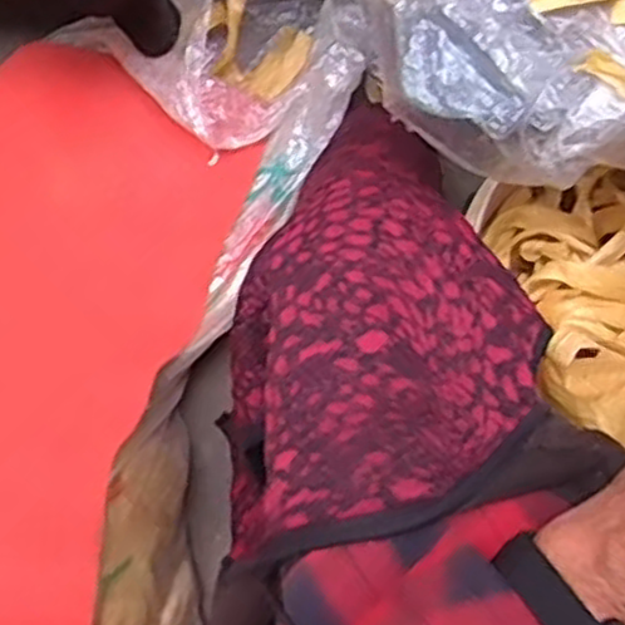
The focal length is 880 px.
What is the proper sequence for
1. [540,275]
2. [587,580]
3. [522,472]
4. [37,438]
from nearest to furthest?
[587,580], [522,472], [540,275], [37,438]

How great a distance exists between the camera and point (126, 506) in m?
0.807

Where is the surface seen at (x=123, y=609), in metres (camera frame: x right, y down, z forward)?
(-0.165, 0.257, 0.832)

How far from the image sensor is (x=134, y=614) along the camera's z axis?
0.844m

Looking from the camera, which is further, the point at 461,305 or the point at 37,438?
the point at 37,438

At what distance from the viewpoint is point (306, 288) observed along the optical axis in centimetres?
52.6

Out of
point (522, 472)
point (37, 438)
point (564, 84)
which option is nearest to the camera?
point (522, 472)

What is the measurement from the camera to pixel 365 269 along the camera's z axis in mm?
511

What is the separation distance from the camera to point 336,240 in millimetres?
523

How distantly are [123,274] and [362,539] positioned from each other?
1.604ft

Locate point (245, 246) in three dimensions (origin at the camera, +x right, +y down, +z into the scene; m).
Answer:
(-0.070, -0.070, 0.923)

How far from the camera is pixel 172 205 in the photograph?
3.062ft

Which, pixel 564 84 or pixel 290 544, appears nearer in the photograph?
pixel 290 544

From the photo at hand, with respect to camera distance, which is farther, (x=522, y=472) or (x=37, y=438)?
(x=37, y=438)

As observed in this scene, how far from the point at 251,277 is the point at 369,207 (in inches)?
3.98

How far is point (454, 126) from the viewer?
567 mm

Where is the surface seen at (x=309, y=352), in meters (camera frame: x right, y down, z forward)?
(-0.001, 0.021, 0.514)

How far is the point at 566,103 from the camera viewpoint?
557 millimetres

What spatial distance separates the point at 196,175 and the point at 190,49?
13.4 centimetres

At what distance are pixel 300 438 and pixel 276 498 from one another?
37 millimetres

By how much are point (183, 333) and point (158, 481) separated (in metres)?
0.139

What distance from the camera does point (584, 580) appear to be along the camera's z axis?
0.362 metres

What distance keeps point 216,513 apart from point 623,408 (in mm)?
489
